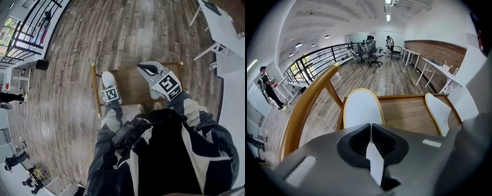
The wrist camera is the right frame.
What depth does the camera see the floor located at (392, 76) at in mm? Approx. 1668 mm
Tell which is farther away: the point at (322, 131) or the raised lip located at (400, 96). The point at (322, 131)
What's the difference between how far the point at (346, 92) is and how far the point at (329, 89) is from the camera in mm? Approx. 1068 mm
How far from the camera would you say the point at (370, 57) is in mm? Approx. 2022 mm
